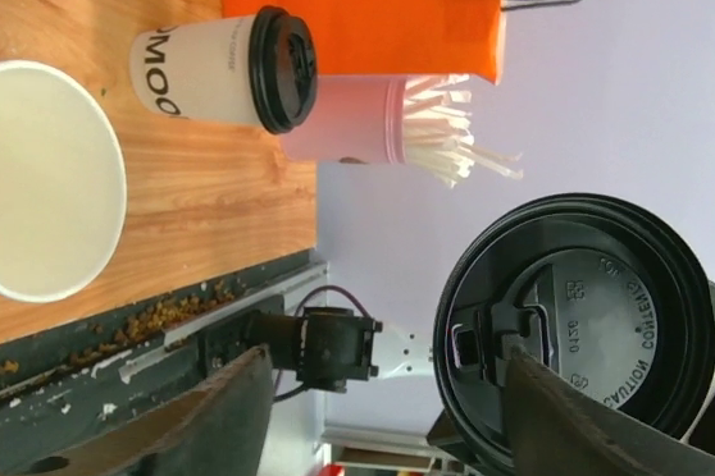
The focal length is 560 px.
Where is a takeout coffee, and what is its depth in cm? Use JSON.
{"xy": [218, 71], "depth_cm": 38.6}
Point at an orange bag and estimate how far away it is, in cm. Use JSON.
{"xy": [396, 26], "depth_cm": 50.3}
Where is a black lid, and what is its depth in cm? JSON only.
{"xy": [282, 67], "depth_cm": 39.2}
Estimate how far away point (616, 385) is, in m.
0.18
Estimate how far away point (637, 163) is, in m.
0.81
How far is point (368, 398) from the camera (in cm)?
95.0
